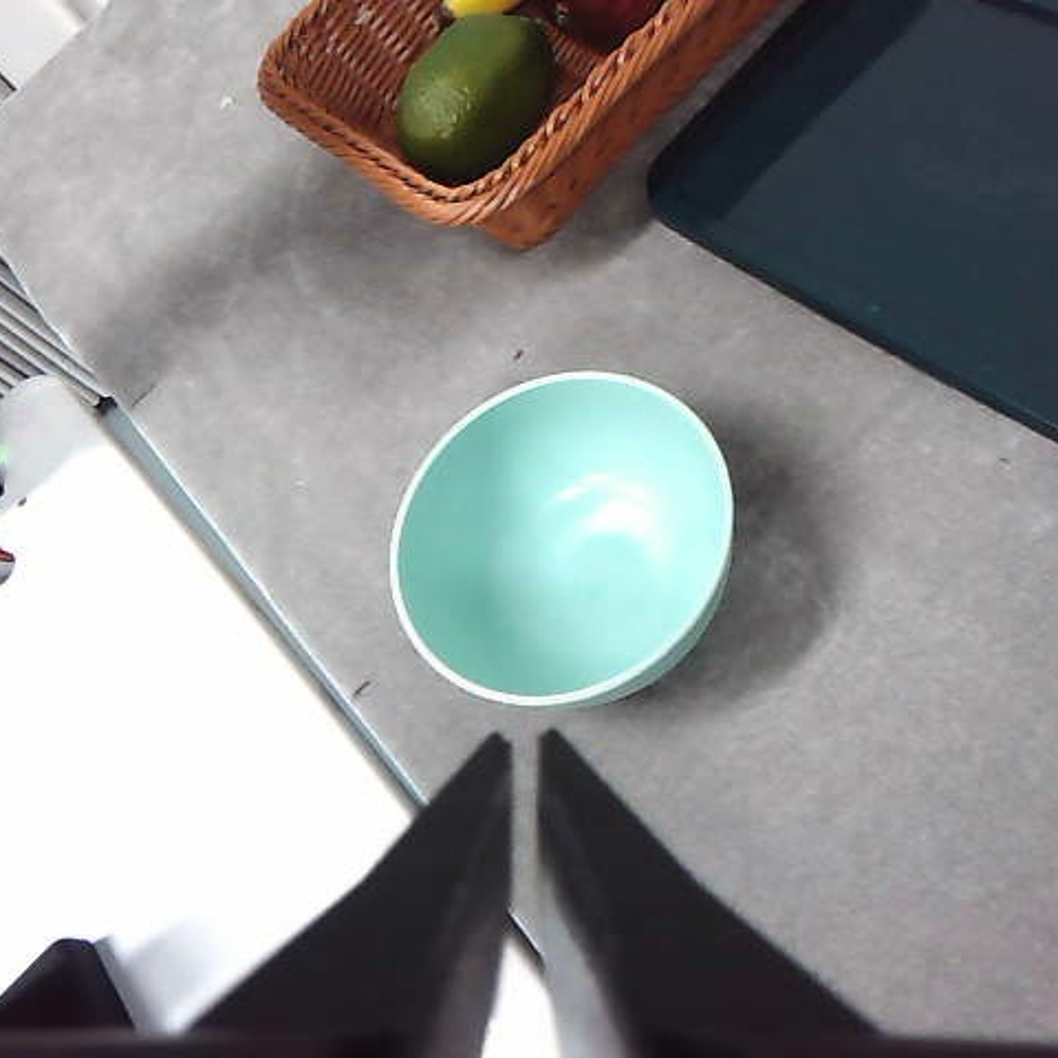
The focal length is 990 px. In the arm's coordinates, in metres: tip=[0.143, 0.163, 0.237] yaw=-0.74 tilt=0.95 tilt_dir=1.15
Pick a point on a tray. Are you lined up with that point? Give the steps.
Tray: pixel (988, 219)
Spot straight below the gripper: (807, 953)
Offset right in the image: about 0.100 m
Offset up in the image: about 0.245 m
Image right, in the arm's axes = (cos(yaw), sin(yaw)) = (cos(-0.74), sin(-0.74)) = (0.738, -0.674)
Image up, in the arm's axes = (-sin(yaw), cos(yaw)) = (0.674, 0.738)
Move = offset right * image right + offset up * image up = 0.100 * (0.738, -0.674) + 0.245 * (0.674, 0.738) = (0.239, 0.113) m
Target = tip + move = (0.143, 0.163) + (0.239, 0.113) = (0.382, 0.276) m
Length of the move = sqrt(0.239^2 + 0.113^2) = 0.264 m
Lined up (within 0.02 m)? 0.264 >= 0.02, so no
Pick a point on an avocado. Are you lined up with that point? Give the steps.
Avocado: pixel (477, 95)
Spot straight below the gripper: (807, 953)
Offset right in the image: about -0.083 m
Offset up in the image: about 0.334 m
Image right, in the arm's axes = (cos(yaw), sin(yaw)) = (cos(-0.74), sin(-0.74)) = (0.738, -0.674)
Image up, in the arm's axes = (-sin(yaw), cos(yaw)) = (0.674, 0.738)
Move = offset right * image right + offset up * image up = -0.083 * (0.738, -0.674) + 0.334 * (0.674, 0.738) = (0.164, 0.302) m
Target = tip + move = (0.143, 0.163) + (0.164, 0.302) = (0.307, 0.465) m
Length of the move = sqrt(0.164^2 + 0.302^2) = 0.344 m
Lined up (within 0.02 m)? 0.344 >= 0.02, so no
